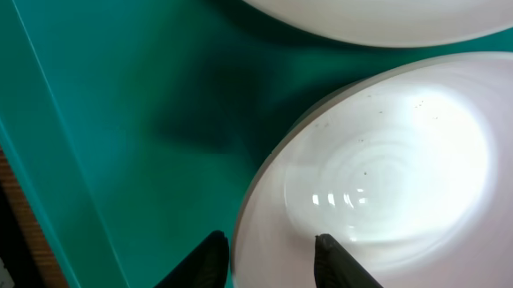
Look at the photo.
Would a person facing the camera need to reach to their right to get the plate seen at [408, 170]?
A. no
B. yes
A. no
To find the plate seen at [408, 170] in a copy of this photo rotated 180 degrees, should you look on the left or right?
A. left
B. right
A. left
